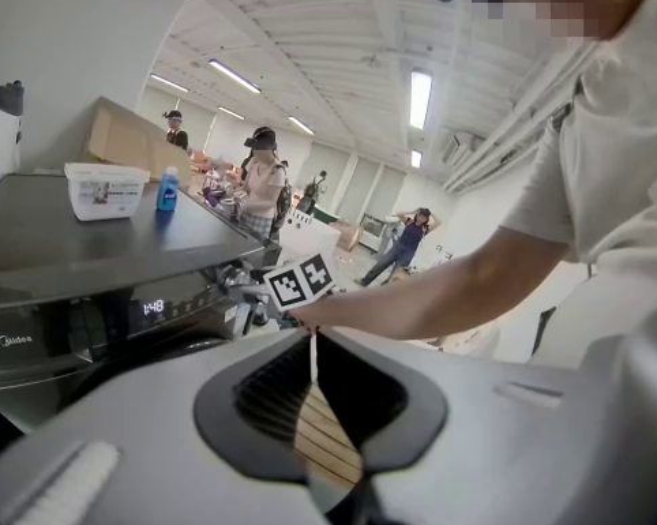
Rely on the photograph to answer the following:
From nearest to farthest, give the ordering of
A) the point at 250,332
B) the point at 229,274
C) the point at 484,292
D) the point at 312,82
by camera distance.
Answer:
the point at 484,292
the point at 229,274
the point at 250,332
the point at 312,82

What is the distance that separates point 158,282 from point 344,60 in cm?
298.0

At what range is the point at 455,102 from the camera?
1826 millimetres

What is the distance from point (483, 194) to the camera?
300.9cm

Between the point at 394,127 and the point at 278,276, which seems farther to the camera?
the point at 394,127

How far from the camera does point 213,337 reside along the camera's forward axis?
1.383ft

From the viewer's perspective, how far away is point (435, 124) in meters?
2.435

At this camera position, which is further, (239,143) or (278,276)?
(239,143)

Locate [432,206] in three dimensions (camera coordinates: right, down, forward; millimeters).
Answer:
(2374, -1199, 4312)

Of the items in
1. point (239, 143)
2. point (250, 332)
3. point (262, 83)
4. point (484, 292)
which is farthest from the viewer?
point (239, 143)

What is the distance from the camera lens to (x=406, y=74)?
4.943 feet

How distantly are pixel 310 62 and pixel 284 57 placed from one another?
1.284 ft

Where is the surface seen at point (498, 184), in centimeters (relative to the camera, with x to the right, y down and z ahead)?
(257.3, -105.6, 249.6)

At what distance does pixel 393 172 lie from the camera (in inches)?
171.24

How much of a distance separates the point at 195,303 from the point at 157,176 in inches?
31.99

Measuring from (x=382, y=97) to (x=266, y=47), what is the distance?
1785mm

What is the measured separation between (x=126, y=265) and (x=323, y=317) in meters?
0.317

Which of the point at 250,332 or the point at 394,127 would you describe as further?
the point at 394,127

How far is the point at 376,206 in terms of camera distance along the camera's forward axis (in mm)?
4596

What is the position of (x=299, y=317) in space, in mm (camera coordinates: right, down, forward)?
(-48, 93, 344)

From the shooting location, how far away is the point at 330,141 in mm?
4343

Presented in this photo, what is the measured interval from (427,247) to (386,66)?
3469 millimetres

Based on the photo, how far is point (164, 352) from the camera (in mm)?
291
